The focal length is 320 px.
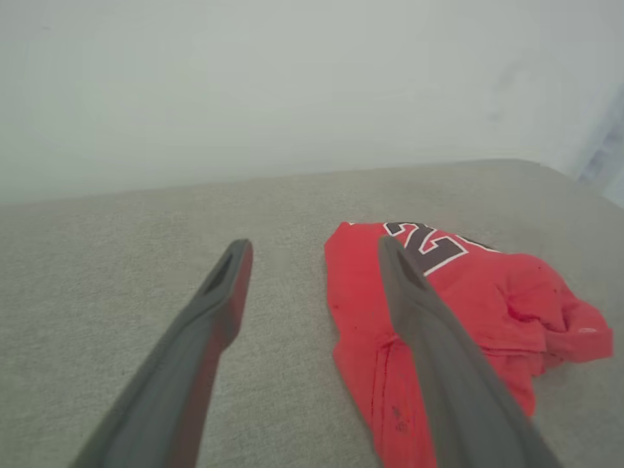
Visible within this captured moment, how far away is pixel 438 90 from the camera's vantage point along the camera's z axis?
2.104ft

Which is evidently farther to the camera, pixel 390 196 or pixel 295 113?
pixel 295 113

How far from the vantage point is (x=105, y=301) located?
0.872ft

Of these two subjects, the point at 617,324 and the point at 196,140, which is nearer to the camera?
the point at 617,324

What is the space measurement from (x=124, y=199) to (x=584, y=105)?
1117 millimetres

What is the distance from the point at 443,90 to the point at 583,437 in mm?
632

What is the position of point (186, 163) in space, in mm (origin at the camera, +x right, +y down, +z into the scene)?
(-225, -127, 577)

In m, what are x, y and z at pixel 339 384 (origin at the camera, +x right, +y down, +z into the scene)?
(0.019, 0.106, 0.226)

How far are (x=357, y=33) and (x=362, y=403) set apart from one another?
0.559 m

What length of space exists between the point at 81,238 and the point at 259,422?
25.7 centimetres

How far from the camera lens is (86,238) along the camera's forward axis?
32.5 centimetres

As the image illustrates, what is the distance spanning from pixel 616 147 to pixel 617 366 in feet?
3.474

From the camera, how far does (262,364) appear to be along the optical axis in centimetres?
23.2

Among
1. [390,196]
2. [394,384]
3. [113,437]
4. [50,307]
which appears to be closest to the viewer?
[113,437]

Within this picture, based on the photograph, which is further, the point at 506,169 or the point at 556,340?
the point at 506,169

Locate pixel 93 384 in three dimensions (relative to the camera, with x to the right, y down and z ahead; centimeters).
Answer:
(-14.4, 10.0, 21.6)

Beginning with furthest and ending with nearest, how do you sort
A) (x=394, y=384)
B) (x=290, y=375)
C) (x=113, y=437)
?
(x=290, y=375) > (x=394, y=384) > (x=113, y=437)

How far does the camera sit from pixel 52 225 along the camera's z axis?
34.3cm

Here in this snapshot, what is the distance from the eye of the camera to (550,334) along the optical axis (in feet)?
0.660

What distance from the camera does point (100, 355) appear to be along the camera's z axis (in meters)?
0.231

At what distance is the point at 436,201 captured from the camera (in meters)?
0.419

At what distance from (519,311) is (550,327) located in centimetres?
2.4

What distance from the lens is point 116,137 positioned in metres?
0.516
